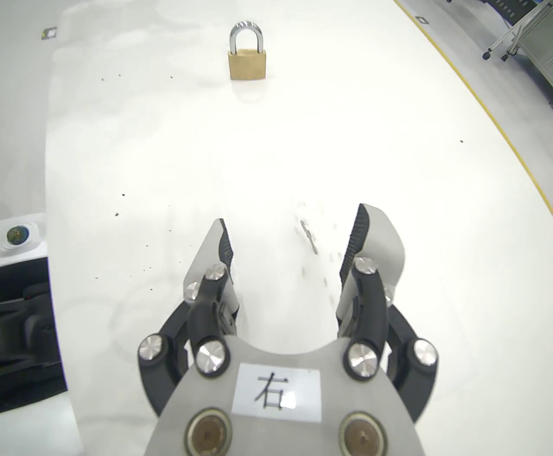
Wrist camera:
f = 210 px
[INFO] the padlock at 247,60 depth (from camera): 0.241 metres
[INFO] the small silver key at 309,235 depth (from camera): 0.200 metres
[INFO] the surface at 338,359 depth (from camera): 0.056 metres
